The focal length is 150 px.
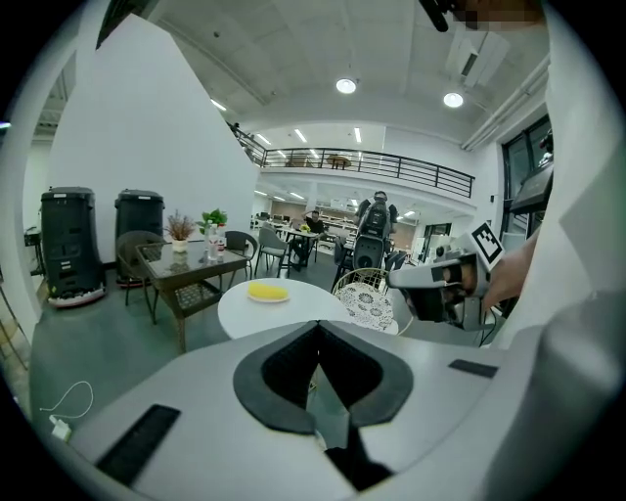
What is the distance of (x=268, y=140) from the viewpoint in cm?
540.4

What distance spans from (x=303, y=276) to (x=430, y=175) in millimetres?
4802

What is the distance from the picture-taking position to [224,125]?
2054 millimetres

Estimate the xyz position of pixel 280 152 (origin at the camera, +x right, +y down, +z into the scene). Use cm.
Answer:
(-134.7, -384.1, 509.9)

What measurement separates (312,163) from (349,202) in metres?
1.95

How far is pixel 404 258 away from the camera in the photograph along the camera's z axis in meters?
2.19

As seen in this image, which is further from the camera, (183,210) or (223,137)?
(223,137)

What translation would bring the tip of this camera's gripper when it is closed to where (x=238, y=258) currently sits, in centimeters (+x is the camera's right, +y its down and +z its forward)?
(-54.6, 0.9, 86.3)

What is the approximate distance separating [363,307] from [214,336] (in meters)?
1.19

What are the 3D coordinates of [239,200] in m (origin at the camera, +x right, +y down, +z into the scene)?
(-1.694, -1.123, 3.018)

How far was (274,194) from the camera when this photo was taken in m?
6.04

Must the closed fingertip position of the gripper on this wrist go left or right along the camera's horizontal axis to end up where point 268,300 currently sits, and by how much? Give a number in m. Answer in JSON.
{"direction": "left", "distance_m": 0.182}

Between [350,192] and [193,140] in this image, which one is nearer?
[193,140]

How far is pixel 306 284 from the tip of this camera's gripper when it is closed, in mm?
685

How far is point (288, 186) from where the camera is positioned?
5370 millimetres

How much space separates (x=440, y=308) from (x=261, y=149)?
266.78 inches

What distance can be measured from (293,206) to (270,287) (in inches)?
230.01

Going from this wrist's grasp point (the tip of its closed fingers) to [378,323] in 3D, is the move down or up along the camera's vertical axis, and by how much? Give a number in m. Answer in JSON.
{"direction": "down", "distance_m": 0.381}

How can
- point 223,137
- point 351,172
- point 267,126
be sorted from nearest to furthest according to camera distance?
point 223,137 → point 351,172 → point 267,126

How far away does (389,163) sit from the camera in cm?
401.9

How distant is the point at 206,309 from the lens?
1241 millimetres

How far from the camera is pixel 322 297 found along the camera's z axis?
66.3 cm

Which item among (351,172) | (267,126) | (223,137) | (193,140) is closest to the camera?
(193,140)

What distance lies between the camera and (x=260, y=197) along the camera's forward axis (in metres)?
6.07

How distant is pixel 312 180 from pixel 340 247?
3.32 metres

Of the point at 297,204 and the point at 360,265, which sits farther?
the point at 297,204

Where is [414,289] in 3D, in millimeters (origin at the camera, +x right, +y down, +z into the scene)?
(147, 58, 191)
